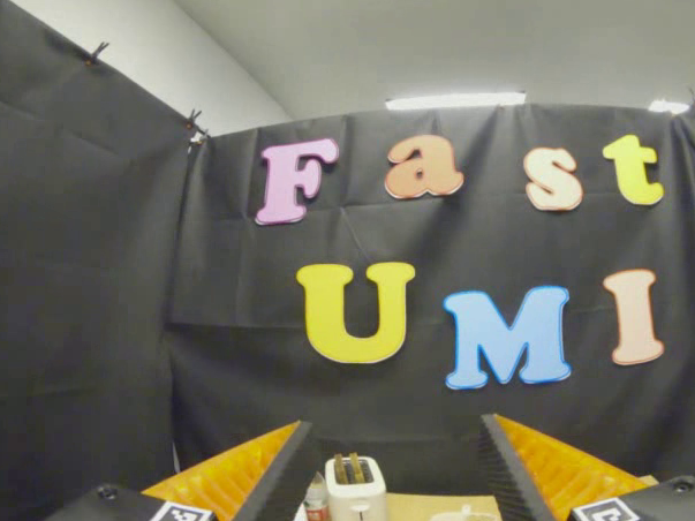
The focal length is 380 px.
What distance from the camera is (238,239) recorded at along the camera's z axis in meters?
1.30

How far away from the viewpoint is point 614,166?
916 mm

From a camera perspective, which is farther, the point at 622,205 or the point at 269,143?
the point at 269,143

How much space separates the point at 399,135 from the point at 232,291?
2.800ft

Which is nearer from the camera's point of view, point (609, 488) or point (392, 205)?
point (609, 488)

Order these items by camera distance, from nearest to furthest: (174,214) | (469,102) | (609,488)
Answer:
(609,488), (469,102), (174,214)

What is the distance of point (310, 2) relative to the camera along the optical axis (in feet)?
6.70

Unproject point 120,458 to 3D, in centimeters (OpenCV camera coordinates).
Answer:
(-77.0, 70.9, 85.6)

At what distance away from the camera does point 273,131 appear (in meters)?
1.43

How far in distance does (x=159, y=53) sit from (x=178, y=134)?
3.944 ft

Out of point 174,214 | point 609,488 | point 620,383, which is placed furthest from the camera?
point 174,214

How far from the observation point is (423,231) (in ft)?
3.64

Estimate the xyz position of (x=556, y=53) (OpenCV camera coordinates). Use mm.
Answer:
(1614, -1942, 2181)

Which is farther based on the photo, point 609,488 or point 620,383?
point 620,383

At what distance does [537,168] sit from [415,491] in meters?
1.22

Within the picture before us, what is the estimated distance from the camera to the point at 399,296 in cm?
107.2

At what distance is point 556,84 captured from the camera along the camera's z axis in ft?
8.39

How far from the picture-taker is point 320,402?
106.6 centimetres

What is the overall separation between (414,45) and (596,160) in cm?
220.7

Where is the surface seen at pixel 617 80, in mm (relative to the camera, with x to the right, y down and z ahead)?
(2286, -1846, 2203)

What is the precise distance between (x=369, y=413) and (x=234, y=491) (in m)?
1.04

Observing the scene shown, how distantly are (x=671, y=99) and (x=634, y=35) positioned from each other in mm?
1026

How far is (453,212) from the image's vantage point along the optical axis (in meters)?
1.09
